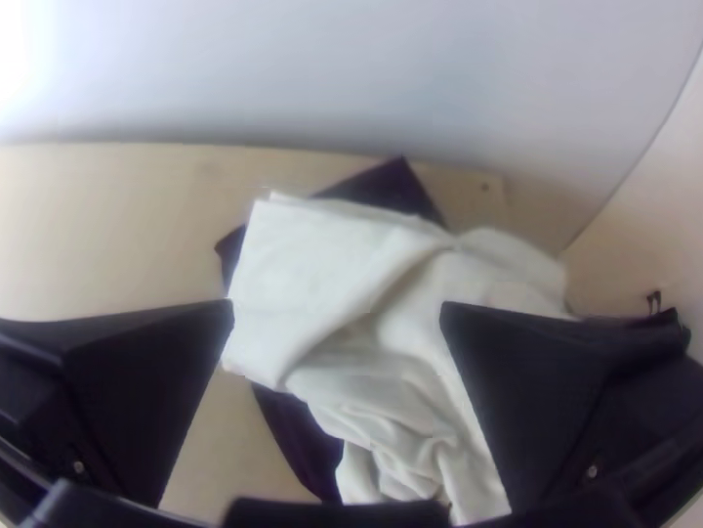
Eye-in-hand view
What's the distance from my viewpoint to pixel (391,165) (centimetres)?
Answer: 28.3 cm
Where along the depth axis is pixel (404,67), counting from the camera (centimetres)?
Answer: 34.1 cm
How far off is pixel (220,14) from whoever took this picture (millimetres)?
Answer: 288 mm
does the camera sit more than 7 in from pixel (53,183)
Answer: Yes
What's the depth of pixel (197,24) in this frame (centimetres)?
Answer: 30.0 cm
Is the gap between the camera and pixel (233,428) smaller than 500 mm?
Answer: Yes
